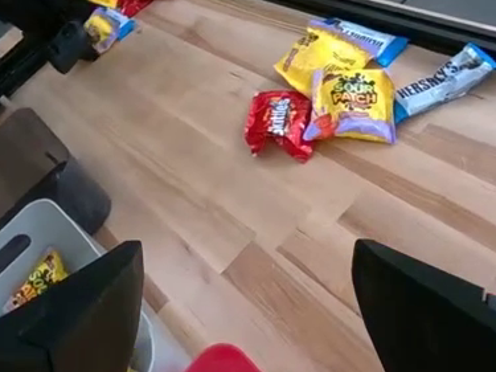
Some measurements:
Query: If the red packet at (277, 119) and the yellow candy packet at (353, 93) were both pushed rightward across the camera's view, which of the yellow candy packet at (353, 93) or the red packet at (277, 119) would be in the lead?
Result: the yellow candy packet
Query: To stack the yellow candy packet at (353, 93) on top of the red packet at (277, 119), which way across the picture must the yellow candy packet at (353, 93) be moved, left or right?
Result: left
